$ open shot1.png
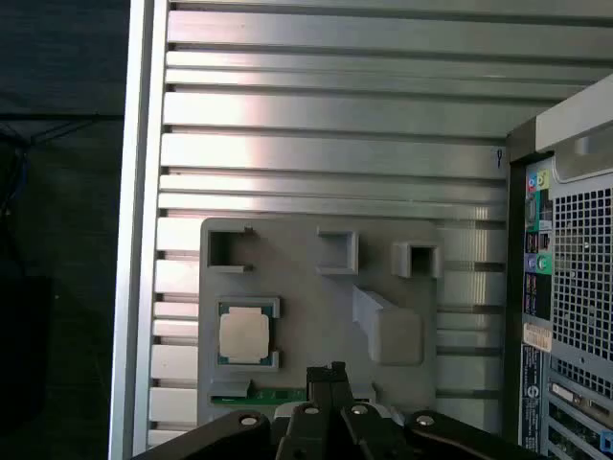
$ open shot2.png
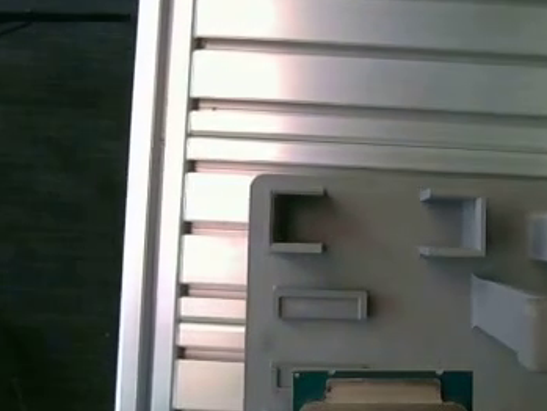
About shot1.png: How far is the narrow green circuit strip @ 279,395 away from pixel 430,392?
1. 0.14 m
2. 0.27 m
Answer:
1. 0.14 m
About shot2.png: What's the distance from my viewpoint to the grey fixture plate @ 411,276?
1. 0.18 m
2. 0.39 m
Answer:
2. 0.39 m
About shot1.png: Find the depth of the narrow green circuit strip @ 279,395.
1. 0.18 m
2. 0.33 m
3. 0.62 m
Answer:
2. 0.33 m
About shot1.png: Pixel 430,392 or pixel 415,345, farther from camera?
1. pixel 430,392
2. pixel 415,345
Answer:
1. pixel 430,392
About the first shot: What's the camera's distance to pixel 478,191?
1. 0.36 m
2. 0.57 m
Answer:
1. 0.36 m
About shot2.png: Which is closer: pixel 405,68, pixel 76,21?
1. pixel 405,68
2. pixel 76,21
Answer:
1. pixel 405,68
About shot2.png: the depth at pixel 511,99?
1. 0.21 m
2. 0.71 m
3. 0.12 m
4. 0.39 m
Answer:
4. 0.39 m
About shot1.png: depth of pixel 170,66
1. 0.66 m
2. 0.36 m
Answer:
2. 0.36 m
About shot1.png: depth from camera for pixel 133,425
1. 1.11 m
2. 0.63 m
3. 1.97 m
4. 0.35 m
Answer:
4. 0.35 m
